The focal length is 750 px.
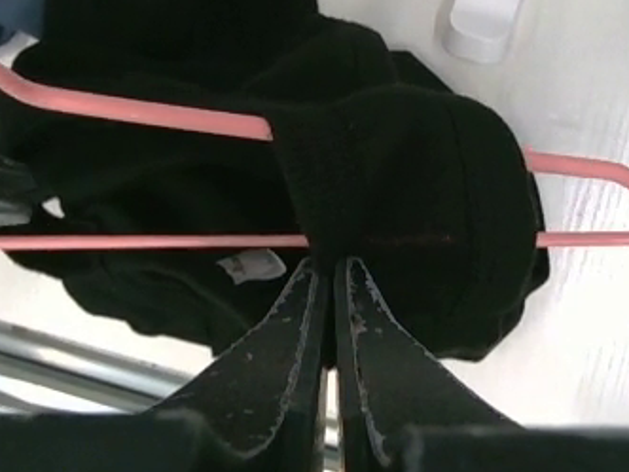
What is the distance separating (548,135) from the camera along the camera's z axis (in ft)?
1.163

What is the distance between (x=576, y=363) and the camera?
1.210ft

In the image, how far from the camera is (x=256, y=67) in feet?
1.167

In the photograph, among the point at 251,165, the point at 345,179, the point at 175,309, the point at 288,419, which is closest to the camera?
the point at 288,419

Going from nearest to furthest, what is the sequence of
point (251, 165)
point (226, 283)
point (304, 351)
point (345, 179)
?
point (304, 351)
point (345, 179)
point (251, 165)
point (226, 283)

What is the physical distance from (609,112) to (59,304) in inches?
12.12

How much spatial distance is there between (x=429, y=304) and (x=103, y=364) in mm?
298

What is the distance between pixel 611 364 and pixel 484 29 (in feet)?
0.577

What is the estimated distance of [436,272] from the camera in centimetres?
16.3

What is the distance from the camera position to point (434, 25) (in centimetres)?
35.8

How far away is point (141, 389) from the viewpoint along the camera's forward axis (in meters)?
0.421

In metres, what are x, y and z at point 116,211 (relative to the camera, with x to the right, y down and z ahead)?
(-0.088, -0.011, 0.337)

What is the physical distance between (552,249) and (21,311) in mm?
290

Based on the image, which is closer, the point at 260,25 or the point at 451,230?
the point at 451,230

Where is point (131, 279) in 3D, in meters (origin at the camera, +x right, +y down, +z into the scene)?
(-0.088, 0.021, 0.368)

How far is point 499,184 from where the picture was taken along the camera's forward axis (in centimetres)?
16.6

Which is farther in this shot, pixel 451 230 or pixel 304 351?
pixel 451 230

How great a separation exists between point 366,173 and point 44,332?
1.056 feet

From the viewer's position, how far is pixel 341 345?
10.2cm

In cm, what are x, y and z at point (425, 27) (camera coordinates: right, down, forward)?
(5.5, -10.3, 35.9)

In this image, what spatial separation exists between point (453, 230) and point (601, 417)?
0.254 metres

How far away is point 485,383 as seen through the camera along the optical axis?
1.245 feet
